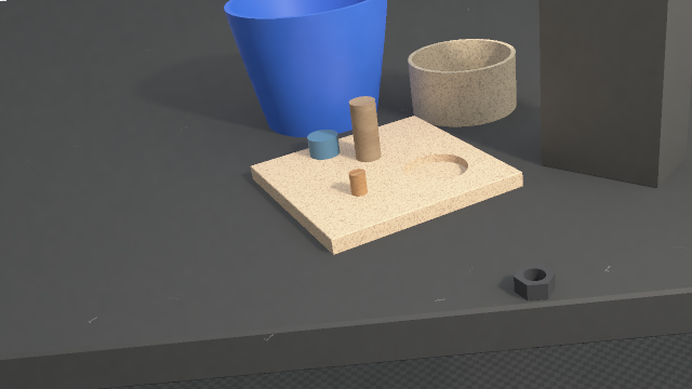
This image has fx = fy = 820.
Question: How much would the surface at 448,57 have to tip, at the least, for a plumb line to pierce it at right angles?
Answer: 89°

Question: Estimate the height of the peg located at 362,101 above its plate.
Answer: 4 cm

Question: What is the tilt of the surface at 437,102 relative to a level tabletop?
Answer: 89°

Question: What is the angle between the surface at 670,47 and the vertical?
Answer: 0°

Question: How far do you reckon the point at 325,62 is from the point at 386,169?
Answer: 11 cm

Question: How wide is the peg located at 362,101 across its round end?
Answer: 2 cm

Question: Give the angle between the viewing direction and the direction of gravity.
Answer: 64°

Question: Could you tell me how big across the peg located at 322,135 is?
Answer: 2 cm

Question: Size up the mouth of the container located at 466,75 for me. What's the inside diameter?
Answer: 8 cm

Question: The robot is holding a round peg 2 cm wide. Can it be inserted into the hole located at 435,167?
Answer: yes

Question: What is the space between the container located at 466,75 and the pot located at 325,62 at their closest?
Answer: 2 cm

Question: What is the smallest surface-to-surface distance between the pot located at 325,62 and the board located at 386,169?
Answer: 3 cm

